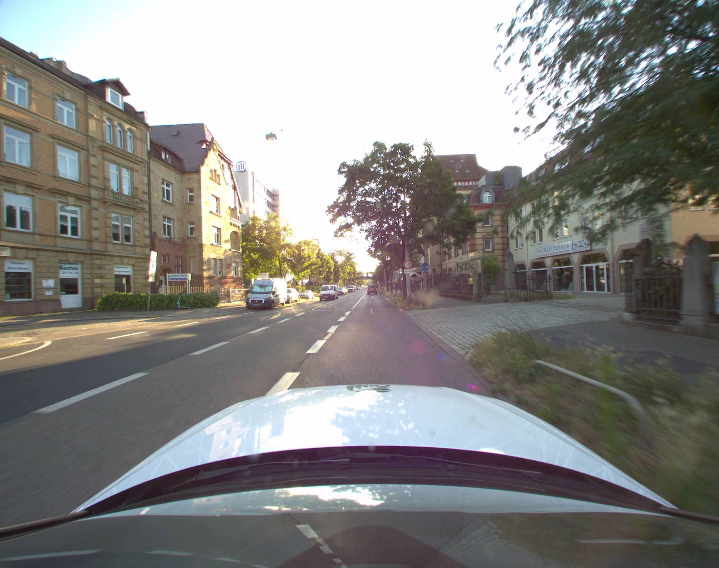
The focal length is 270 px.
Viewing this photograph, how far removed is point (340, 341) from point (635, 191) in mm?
7931

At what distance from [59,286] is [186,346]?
18.5m

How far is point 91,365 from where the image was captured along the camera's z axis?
570cm

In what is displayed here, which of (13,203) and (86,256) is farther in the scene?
(86,256)

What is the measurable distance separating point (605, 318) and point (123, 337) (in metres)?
16.0

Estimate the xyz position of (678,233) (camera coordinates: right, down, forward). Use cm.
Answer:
(1822, -282, 1562)

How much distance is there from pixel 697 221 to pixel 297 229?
47075 mm

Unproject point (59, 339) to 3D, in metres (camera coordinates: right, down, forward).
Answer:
(-11.19, 2.04, 9.85)

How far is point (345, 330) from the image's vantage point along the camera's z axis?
9320 millimetres

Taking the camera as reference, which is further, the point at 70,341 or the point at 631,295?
the point at 70,341

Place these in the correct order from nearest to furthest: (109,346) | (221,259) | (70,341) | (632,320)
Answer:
(632,320) < (109,346) < (70,341) < (221,259)

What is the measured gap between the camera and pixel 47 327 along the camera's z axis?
12.7 metres

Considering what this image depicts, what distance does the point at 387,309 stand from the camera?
55.2 ft

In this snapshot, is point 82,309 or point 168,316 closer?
point 168,316

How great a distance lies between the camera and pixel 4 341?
9461mm

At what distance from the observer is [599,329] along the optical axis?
22.3ft

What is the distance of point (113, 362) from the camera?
5893mm

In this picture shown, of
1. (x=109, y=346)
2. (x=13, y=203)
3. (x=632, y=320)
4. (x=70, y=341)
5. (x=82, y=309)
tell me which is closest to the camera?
(x=632, y=320)

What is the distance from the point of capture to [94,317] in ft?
51.7

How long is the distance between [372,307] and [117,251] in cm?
2024

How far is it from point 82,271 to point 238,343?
66.0 feet

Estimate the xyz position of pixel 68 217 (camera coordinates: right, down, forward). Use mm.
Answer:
(-20338, -4404, 18488)

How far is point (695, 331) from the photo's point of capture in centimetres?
549
